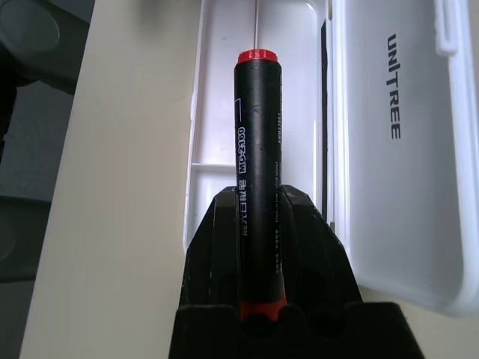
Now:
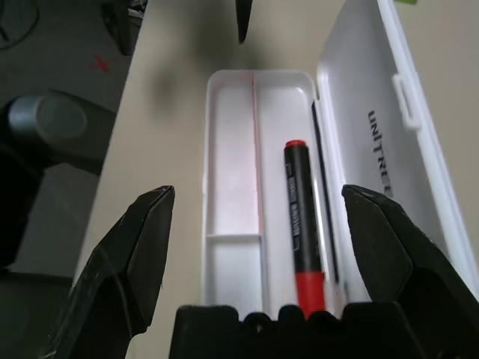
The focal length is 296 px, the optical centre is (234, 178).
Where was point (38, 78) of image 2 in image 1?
out of view
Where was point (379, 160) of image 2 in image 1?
[392, 94]
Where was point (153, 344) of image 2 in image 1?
[134, 271]
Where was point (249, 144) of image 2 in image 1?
hidden
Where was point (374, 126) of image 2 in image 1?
[393, 53]
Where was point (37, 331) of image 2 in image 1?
[21, 251]
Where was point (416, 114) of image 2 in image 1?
[454, 33]
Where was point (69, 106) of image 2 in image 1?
[41, 11]
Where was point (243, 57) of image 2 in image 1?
out of view
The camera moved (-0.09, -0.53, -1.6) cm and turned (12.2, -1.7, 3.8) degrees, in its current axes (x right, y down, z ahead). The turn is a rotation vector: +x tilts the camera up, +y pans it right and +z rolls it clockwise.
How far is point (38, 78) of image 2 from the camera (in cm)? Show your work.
Same point in image 1: out of view, so can't triangulate
Depth ≈ 113.4 cm
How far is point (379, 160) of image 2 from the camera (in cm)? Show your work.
Same point in image 1: (392, 94)
Lens distortion: small
Without the rotation = (392, 94) rotated by (-12.2, 1.7, -3.8) degrees = (393, 148)
Shift in x = 393 − 379 = 14 px
Pixels from centre = 393 − 234 = 159 px
Depth = (focal length × move right − pixels from centre × move ahead) / shift = (296 × (-0.09) − 159 × (-1.6)) / 14 = (-26.64 − (-254.4)) / 14 = 227.76 / 14 = 16.3 cm
